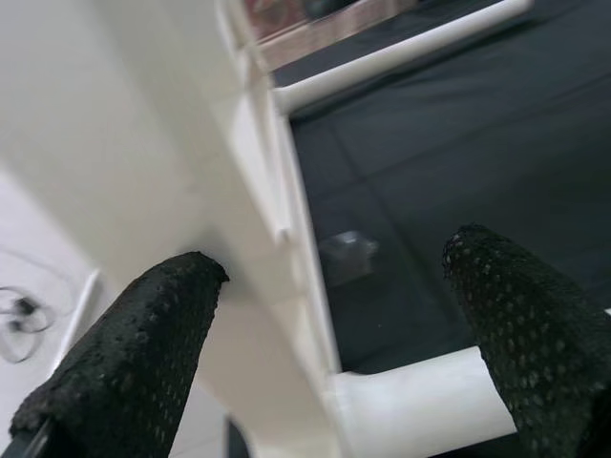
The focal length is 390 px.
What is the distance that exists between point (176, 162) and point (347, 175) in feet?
1.14

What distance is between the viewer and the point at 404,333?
9.76 inches

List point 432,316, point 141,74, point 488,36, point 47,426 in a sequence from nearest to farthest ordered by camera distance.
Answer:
1. point 47,426
2. point 141,74
3. point 432,316
4. point 488,36

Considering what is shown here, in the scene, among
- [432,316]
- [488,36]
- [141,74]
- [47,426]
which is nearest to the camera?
[47,426]

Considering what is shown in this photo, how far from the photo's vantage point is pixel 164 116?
0.08 m

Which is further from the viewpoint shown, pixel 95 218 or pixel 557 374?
pixel 95 218

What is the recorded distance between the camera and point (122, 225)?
0.09 metres

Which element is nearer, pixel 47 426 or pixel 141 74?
pixel 47 426

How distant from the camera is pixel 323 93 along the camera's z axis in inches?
22.45

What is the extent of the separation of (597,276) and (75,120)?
27.0 centimetres

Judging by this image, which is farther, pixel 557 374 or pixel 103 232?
pixel 103 232

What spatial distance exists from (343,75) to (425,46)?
0.399ft

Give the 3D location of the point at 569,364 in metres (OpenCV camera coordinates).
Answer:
(0.039, 0.021, 0.057)

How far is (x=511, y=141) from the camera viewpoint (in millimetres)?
361

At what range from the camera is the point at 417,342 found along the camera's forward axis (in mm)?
239

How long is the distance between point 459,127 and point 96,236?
1.305ft

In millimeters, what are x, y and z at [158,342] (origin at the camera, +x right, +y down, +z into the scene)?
(-26, 19, 65)

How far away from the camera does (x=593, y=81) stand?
386mm

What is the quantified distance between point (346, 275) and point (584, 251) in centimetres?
16.0

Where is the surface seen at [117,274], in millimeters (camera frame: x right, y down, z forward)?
(-49, 12, 99)

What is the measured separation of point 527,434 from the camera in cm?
6.8

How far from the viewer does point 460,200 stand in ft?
1.06
